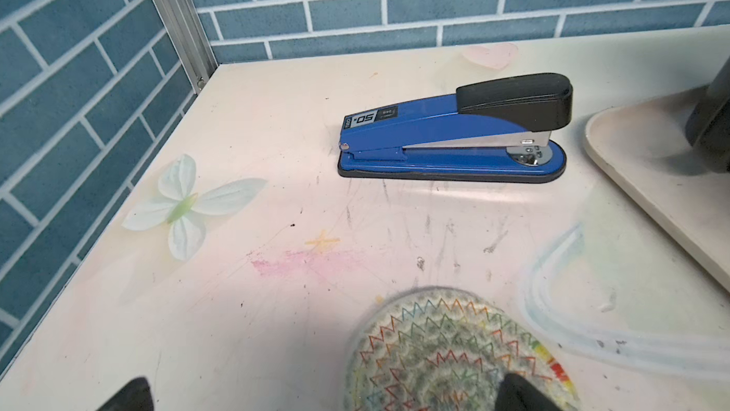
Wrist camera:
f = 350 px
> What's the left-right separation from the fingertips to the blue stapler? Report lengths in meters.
Right: 0.101 m.
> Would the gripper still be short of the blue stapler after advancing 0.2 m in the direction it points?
No.
